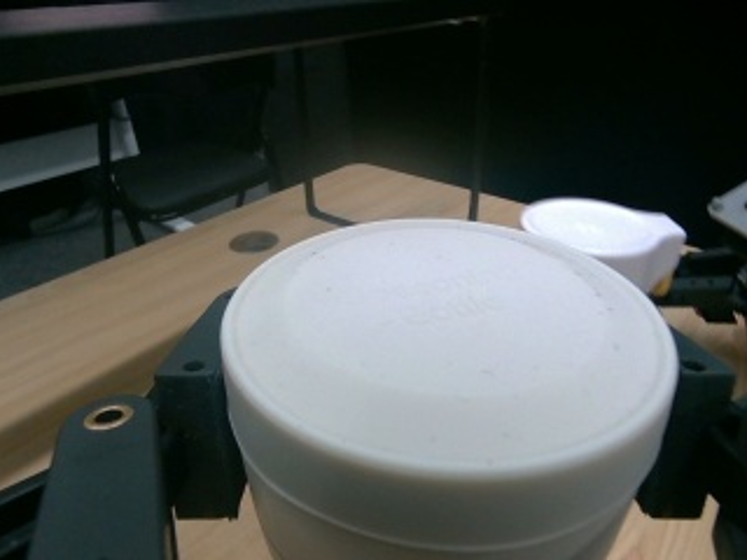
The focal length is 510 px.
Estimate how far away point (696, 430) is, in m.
0.075
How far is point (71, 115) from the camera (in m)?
1.878
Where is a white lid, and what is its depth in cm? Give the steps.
Position in the image: (440, 339)
Edges: (227, 389), (675, 389)
Size in pixels = 675 - 227 = 448 px
Actual size ≈ 5.8 cm
Depth = focal length * actual size / size in pixels = 510 * 5.8 / 448 = 6.6 cm
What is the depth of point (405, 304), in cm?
7.8
